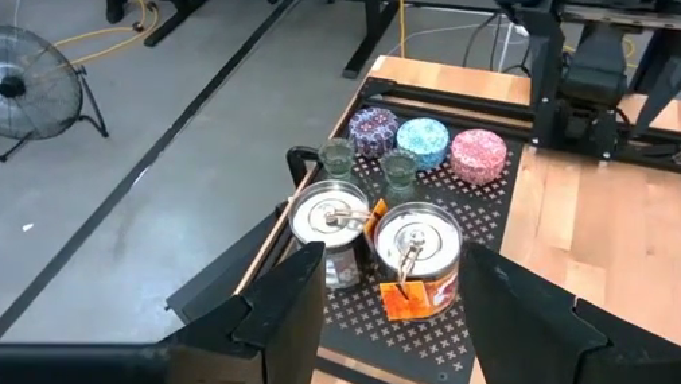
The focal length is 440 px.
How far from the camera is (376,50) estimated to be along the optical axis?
243.5 cm

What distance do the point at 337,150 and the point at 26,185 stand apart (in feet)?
6.979

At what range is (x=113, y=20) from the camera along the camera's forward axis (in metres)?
2.935

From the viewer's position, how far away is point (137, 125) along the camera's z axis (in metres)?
2.204

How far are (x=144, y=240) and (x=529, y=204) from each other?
152.9 centimetres

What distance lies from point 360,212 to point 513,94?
21.28 inches

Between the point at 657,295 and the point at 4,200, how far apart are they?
2.398 meters

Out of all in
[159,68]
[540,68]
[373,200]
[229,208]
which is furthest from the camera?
[159,68]

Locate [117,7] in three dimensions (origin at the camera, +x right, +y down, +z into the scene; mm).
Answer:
(-1509, -1249, 2942)

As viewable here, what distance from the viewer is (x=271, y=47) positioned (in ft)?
8.333

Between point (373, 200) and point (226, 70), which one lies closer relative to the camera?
point (373, 200)

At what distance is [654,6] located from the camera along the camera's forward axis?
0.982 ft

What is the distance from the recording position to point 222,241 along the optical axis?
5.553 feet

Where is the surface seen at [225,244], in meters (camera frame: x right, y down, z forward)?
(-0.440, 0.200, 1.679)

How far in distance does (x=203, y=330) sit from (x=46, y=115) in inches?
95.22

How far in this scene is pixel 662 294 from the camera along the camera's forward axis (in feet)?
1.772

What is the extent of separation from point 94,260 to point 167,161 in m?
0.538

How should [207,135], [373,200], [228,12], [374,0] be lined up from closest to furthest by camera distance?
[373,200] → [207,135] → [374,0] → [228,12]

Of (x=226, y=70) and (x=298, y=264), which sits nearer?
(x=298, y=264)

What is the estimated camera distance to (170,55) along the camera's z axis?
2.602 m

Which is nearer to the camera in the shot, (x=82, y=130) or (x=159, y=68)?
(x=82, y=130)

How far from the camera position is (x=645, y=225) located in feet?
1.977

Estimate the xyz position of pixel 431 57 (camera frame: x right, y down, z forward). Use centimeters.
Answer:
(49.5, -73.4, 234.7)
